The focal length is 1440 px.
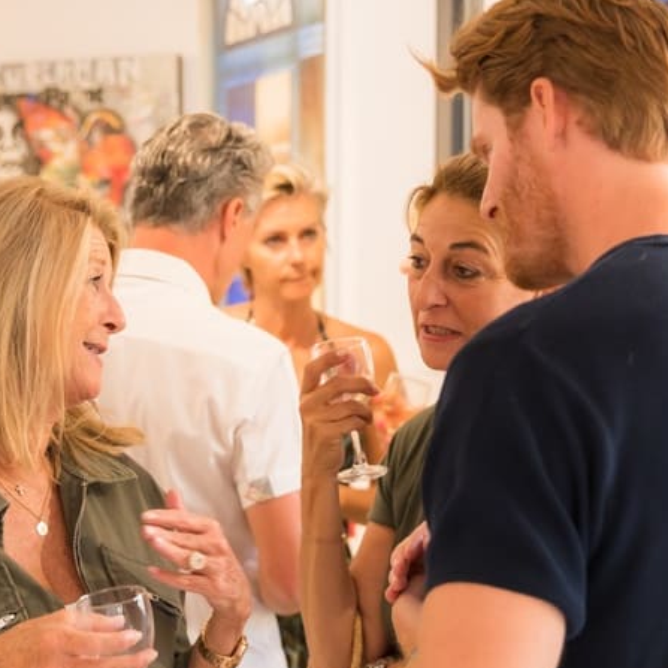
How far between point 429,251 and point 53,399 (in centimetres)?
57

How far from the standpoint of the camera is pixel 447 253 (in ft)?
6.61

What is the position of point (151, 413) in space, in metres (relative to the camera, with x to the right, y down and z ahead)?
(-0.29, 0.13, 2.31)

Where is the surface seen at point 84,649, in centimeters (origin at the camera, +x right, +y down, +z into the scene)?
(-26, 33, 149)

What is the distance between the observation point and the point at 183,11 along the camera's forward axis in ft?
18.6

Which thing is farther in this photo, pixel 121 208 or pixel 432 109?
pixel 121 208

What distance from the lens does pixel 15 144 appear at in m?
6.07

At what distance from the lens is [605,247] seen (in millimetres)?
1263

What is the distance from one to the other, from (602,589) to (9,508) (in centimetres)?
92

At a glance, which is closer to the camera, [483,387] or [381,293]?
[483,387]

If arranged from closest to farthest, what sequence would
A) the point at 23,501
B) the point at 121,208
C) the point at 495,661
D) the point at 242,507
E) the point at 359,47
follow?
the point at 495,661 < the point at 23,501 < the point at 242,507 < the point at 359,47 < the point at 121,208

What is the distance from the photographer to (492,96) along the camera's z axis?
1329 millimetres

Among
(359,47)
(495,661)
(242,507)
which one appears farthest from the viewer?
(359,47)

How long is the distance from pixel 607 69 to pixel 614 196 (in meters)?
0.11

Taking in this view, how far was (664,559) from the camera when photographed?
112 cm

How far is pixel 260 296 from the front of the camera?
3.83m

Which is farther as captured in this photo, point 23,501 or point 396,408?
point 396,408

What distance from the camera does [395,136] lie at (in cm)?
444

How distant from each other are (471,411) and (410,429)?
0.88m

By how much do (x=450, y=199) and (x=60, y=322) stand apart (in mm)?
573

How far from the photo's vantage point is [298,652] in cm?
265

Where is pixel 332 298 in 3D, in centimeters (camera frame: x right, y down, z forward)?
(0, -11, 455)

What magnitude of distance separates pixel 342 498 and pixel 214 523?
1.30 meters
